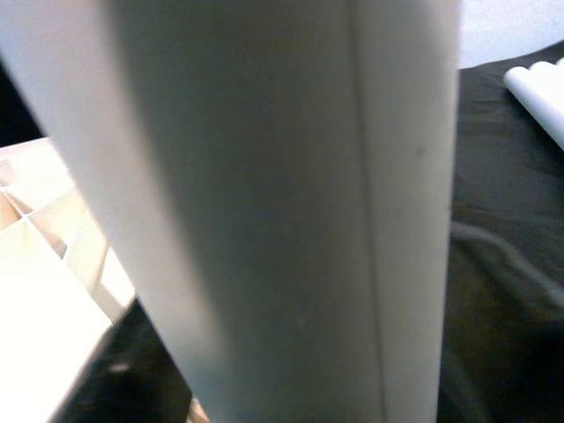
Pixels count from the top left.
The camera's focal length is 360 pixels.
1. Calculate the distance from the spot at pixel (519, 274) to the spot at pixel (523, 53).
(A) 23.0cm (B) 38.0cm (C) 14.0cm (D) 62.7cm
(D) 62.7cm
2. Checking: how far is the spot at pixel (520, 270) from my camera right now?
(A) 6.3cm (B) 4.5cm
(A) 6.3cm
3. The spot at pixel (502, 31) or the spot at pixel (75, 306): which one is farther away from the camera?
(A) the spot at pixel (502, 31) (B) the spot at pixel (75, 306)
(A) the spot at pixel (502, 31)
